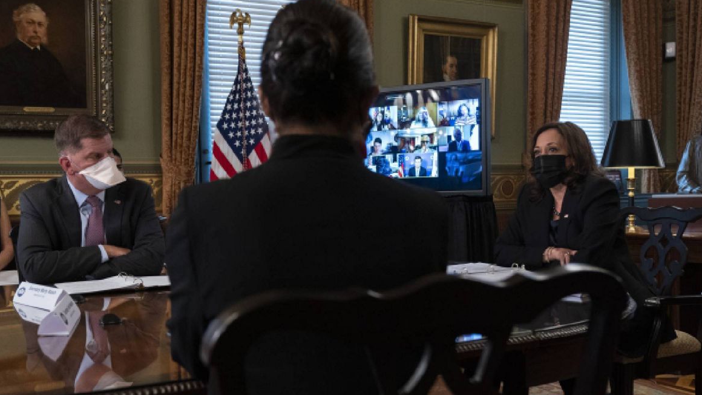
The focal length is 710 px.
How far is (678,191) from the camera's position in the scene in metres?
8.37

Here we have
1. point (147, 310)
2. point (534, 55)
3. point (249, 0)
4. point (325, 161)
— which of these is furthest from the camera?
point (534, 55)

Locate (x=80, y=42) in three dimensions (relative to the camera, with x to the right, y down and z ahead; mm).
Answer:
(-2240, -1287, 5831)

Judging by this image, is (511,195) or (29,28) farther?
(511,195)

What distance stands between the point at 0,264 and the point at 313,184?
444 cm

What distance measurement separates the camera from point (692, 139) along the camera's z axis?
8125mm

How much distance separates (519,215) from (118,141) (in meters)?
3.85

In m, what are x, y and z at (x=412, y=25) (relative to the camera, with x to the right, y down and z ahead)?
(0.63, -1.77, 7.25)

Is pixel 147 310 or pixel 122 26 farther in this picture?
pixel 122 26

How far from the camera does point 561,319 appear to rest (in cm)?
201

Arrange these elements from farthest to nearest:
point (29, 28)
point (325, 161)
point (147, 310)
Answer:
point (29, 28) → point (147, 310) → point (325, 161)

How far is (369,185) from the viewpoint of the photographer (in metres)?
1.08

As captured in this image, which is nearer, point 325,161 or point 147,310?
point 325,161

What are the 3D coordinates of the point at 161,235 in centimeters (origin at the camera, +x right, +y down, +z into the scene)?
(-89, 18, 331)

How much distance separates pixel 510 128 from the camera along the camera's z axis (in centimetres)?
790

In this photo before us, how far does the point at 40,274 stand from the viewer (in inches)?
113

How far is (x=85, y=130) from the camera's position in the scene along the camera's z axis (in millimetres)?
3119

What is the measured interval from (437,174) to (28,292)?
4.85m

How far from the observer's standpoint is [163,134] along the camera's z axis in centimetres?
608

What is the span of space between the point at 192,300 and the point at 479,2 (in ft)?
23.7

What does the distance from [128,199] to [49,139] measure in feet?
9.75

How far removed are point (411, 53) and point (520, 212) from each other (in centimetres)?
404

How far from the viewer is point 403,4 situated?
7290 millimetres
